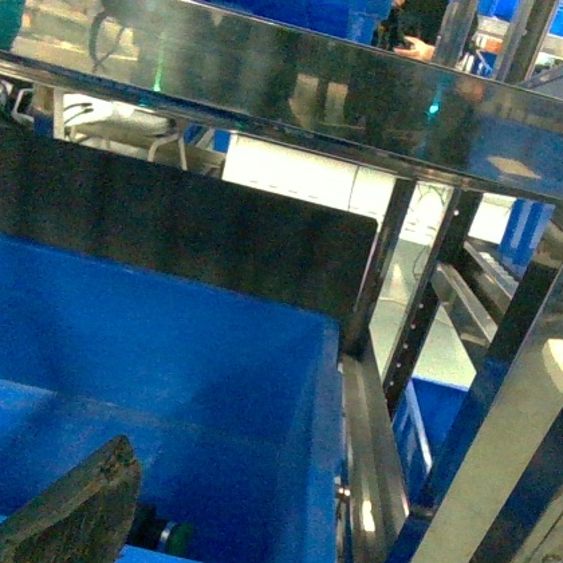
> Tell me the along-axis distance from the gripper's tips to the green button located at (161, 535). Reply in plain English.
211mm more.
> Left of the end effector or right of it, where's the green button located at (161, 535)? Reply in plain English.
left
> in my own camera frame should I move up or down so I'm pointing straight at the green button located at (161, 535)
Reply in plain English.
Should be down.
